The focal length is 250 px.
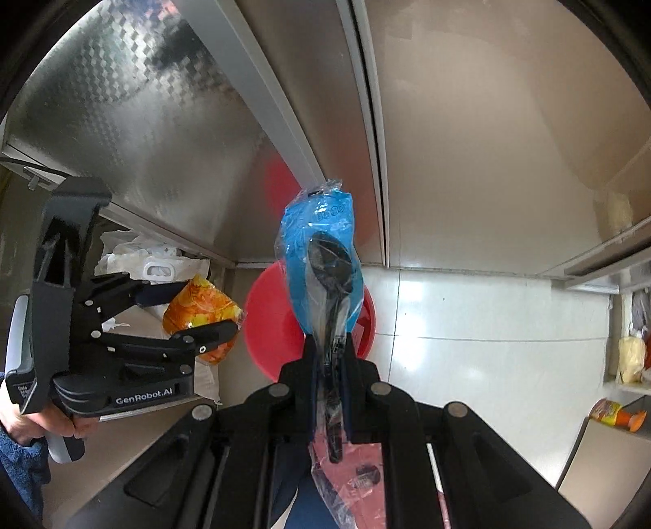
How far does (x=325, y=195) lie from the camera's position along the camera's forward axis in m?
0.12

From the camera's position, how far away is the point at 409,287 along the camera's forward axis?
52.0 cm

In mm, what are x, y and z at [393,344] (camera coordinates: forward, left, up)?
(502, -143, -143)

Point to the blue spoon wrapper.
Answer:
(322, 261)

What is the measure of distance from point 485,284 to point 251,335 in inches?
19.79

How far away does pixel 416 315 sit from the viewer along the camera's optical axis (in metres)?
0.51

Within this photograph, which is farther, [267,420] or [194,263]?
[194,263]

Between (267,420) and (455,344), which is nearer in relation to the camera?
(267,420)

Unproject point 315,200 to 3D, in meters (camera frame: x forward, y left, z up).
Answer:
(0.124, 0.006, 0.039)

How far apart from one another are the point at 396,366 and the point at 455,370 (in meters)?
0.14

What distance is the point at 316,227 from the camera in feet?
0.39

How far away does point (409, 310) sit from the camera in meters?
0.51

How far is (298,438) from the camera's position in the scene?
6.1 cm

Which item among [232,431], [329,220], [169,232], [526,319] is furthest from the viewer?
[526,319]

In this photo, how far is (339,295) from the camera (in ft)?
0.35

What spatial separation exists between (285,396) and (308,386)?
0.01 metres

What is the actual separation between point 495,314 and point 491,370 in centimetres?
13.0

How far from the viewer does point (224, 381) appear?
53.2cm
